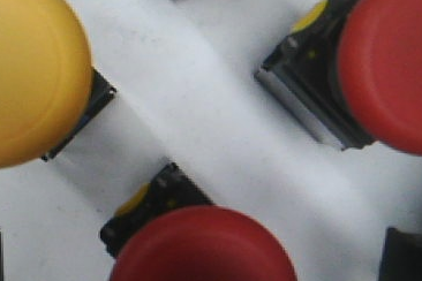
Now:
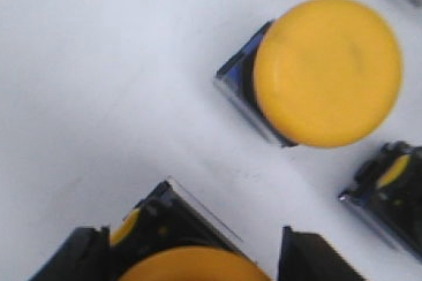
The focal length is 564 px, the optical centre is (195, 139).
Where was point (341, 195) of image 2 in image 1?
[257, 71]
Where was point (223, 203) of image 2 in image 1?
[113, 70]
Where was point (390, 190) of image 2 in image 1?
[302, 36]
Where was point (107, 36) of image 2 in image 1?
out of view
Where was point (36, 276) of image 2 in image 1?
on the gripper
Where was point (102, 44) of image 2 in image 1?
out of view
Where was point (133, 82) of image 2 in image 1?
out of view
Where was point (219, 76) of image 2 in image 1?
out of view
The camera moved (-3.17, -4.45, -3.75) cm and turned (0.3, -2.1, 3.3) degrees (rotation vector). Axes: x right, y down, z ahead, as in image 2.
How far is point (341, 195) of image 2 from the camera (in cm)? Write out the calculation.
In image 1: (257, 71)
Lens distortion: small
Without the rotation = (257, 71) rotated by (-0.3, 2.1, -3.3) degrees = (274, 70)
Disparity in y = 70 − 195 = -125 px
Pixels from centre = 70 − 139 = -69 px
Depth = (focal length × move down − pixels from centre × move ahead) ÷ disparity = (564 × (-4.45) − (-69) × (-3.75)) ÷ (-125) = (-2509.8 − 258.75) ÷ (-125) = -2768.55 ÷ (-125) = 22.1 cm
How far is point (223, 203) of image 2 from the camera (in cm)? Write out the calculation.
In image 1: (113, 70)
Lens distortion: small
Without the rotation = (113, 70) rotated by (-0.3, 2.1, -3.3) degrees = (130, 78)
Disparity in y = 78 − 203 = -125 px
Pixels from centre = 78 − 139 = -61 px
Depth = (focal length × move down − pixels from centre × move ahead) ÷ disparity = (564 × (-4.45) − (-61) × (-3.75)) ÷ (-125) = (-2509.8 − 228.75) ÷ (-125) = -2738.55 ÷ (-125) = 21.9 cm
